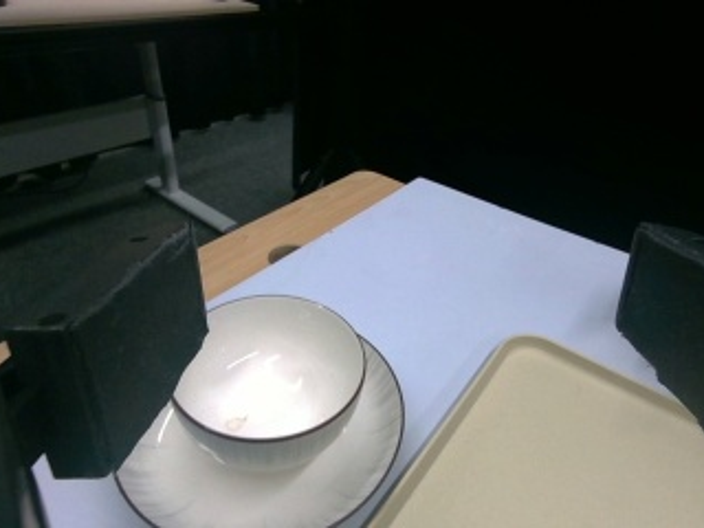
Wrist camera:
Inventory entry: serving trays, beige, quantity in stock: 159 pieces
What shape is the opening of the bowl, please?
The opening of the bowl is round.
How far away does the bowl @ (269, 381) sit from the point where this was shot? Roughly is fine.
33 centimeters or so.
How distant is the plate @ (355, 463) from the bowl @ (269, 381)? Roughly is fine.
They're about 8 centimeters apart.
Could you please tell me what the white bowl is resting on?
The white bowl is resting on a white plate with a dark rim.
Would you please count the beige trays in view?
There is one beige tray in view.
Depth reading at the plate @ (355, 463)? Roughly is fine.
Close to 30 centimeters.
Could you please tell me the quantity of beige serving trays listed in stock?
The listed quantity in stock is 159 pieces.
